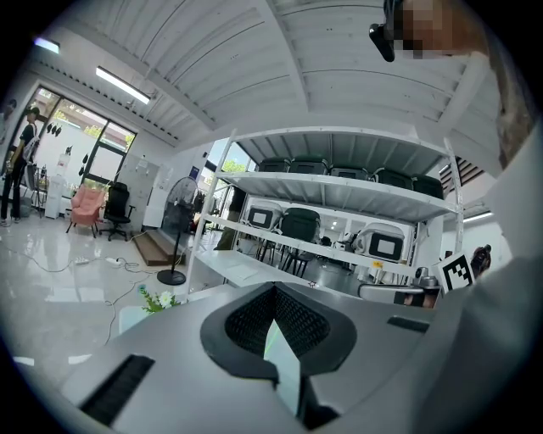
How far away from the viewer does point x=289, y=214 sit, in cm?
98.5 centimeters
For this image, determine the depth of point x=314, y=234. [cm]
91.7 centimeters
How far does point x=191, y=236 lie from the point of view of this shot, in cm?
355.1 centimeters
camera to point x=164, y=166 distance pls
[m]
2.836 meters
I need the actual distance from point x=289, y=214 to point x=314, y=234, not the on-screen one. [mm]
242 millimeters
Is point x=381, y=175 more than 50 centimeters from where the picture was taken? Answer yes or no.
yes
